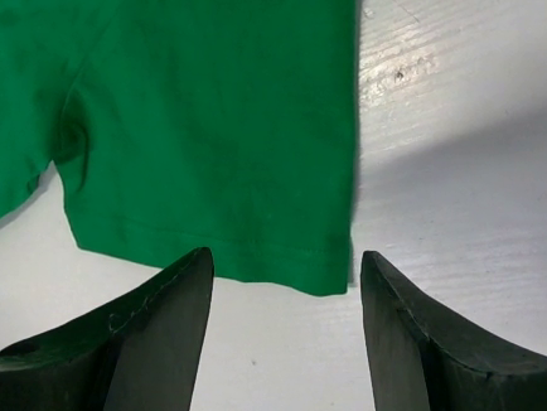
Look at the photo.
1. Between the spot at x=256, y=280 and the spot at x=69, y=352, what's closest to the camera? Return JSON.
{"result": "spot at x=69, y=352"}
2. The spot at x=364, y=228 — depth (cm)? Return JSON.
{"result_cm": 20.0}
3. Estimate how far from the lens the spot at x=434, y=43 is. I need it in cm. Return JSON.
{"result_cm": 16.4}
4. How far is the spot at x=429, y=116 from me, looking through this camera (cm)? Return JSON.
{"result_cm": 17.3}
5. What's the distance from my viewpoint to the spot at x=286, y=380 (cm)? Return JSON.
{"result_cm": 25.0}
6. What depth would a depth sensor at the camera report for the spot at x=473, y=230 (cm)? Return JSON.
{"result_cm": 17.9}
